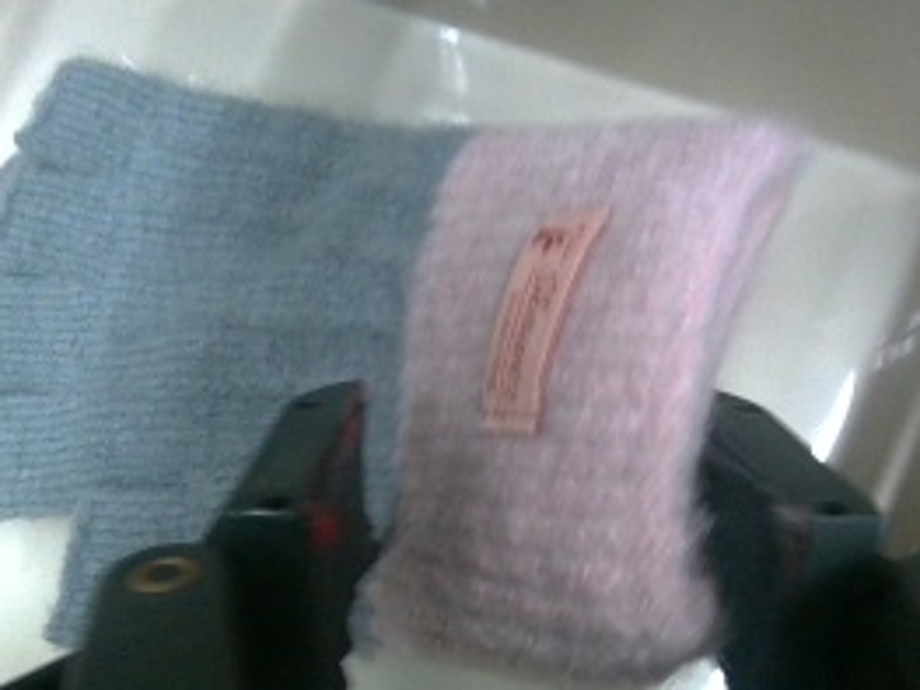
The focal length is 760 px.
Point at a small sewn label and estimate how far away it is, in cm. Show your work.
Location: (547, 267)
Edge pixels: (499, 429), (569, 216)
Size in the image = sqrt((569 - 499)^2 + (429 - 216)^2) = 224 px
True size ≈ 2.7 cm
Depth = focal length * true size / size in the image = 760 * 2.7 / 224 = 9.2 cm
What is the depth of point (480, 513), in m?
0.090
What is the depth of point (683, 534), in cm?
8.2
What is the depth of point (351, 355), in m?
0.121
